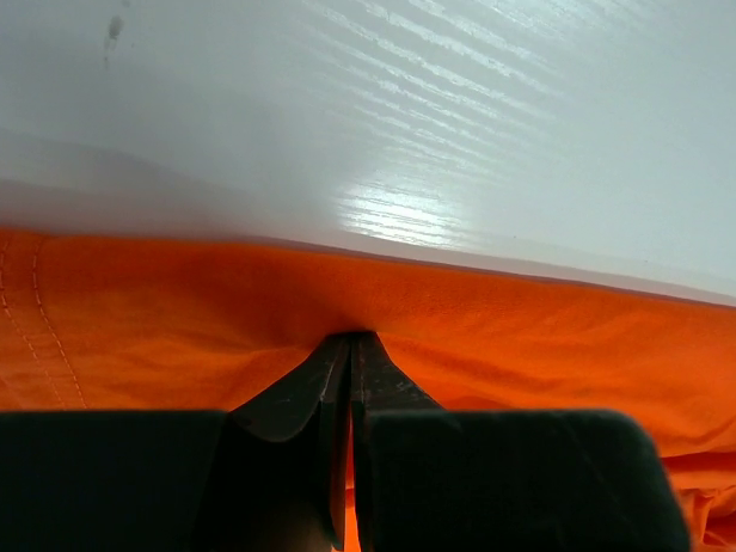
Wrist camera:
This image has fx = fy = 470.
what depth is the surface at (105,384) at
Roughly 0.134 m from the viewpoint.
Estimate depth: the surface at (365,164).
I'd say 0.109 m.
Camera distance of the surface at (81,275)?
0.110 m or so.
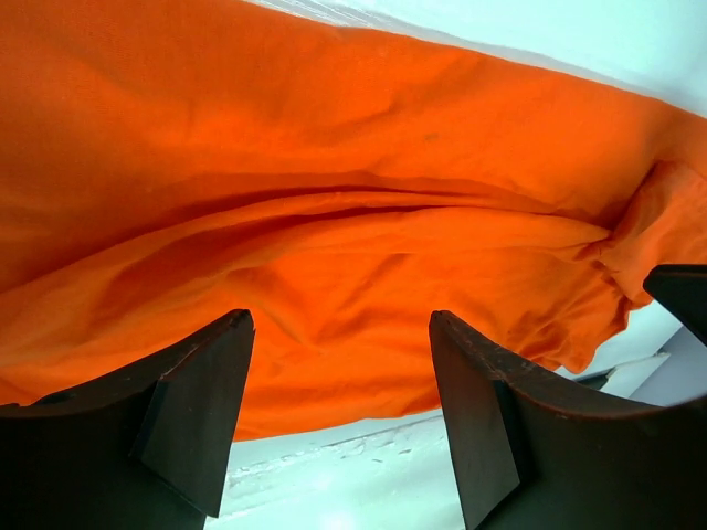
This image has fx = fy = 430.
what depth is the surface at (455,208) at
Roughly 0.228 m from the viewpoint.
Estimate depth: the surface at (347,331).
I'd say 0.263 m.
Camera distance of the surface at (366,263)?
0.239 m or so.
